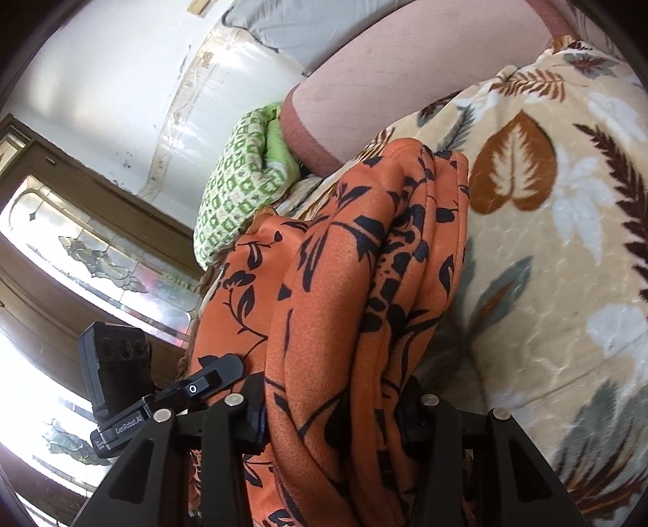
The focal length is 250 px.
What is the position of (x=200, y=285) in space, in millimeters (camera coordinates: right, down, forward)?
(-398, 2, 713)

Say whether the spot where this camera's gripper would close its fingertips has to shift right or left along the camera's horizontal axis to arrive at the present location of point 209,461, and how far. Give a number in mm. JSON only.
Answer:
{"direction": "left", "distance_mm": 34}

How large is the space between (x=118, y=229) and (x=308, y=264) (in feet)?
4.350

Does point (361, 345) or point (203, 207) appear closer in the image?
point (361, 345)

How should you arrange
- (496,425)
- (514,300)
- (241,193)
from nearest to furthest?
1. (496,425)
2. (514,300)
3. (241,193)

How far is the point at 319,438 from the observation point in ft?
0.226

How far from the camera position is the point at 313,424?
2.73 inches

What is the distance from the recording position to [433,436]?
2.60 inches

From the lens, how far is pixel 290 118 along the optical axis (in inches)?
20.17

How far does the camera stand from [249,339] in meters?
0.171

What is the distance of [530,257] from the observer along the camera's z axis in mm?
146

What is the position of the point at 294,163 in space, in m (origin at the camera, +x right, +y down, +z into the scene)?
(-0.082, -0.302, 0.571)

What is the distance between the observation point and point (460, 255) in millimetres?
94

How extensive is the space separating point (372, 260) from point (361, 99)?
488 millimetres

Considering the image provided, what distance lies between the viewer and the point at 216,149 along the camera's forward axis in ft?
2.798

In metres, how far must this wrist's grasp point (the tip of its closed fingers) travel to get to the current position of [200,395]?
0.100

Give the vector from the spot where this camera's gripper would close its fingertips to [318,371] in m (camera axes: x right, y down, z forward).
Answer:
(-0.004, -0.010, -0.057)

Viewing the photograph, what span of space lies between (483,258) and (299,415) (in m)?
0.191

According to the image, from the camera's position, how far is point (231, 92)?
0.635 metres

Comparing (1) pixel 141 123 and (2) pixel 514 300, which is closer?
(2) pixel 514 300

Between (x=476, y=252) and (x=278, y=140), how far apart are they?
588 mm

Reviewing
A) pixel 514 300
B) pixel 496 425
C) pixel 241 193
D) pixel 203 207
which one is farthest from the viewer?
pixel 203 207

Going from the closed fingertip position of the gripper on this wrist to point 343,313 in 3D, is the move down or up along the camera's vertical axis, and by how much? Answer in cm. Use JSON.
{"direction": "up", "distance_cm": 2.8}

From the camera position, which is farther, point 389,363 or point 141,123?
point 141,123

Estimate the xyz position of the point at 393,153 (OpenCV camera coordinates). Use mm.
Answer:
(34, -67, 112)

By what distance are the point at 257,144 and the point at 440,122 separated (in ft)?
1.550

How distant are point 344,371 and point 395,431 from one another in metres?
0.032
